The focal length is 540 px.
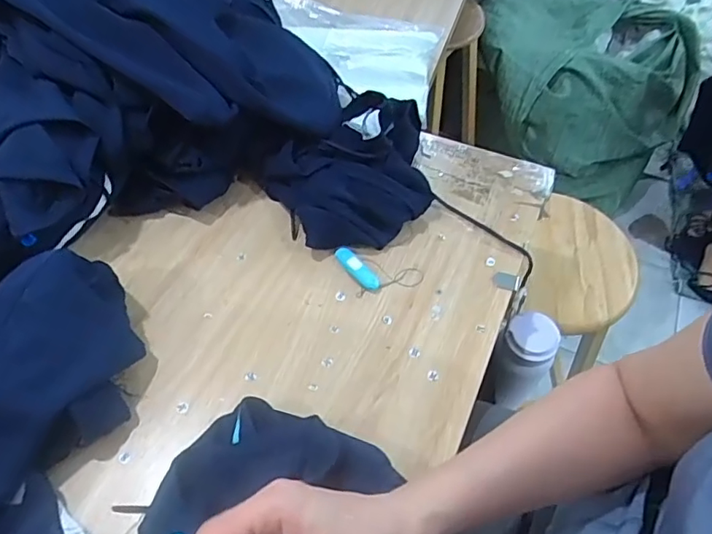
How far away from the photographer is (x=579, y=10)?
150.2cm

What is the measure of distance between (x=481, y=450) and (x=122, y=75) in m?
0.53

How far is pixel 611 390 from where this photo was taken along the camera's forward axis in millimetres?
366

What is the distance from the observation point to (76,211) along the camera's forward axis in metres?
0.58

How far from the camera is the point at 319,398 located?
540 millimetres

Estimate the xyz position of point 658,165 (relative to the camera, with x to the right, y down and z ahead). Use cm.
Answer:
(96.5, -32.2, 173.6)

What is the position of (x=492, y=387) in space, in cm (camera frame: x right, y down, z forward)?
(18.4, 16.3, 73.3)

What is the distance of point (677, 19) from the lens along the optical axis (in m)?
1.51

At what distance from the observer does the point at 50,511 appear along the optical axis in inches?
18.16

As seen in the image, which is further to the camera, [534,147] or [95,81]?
[534,147]

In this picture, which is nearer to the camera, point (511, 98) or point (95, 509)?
point (95, 509)

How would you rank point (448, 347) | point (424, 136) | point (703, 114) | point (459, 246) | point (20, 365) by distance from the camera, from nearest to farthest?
point (20, 365) < point (448, 347) < point (459, 246) < point (424, 136) < point (703, 114)

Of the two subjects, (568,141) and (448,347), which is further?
(568,141)

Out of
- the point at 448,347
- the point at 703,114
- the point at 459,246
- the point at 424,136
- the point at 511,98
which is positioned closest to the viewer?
the point at 448,347

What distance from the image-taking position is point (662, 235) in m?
1.59

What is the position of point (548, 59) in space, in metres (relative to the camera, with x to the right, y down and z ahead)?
(0.515, -0.556, 1.457)

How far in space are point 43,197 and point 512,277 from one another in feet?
1.69

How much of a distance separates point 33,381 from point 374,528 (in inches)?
13.44

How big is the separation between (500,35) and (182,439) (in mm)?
1357

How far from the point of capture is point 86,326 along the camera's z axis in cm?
50.3

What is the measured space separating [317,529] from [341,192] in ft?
1.34

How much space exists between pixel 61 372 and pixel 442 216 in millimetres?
446

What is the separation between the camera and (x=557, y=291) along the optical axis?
0.83m
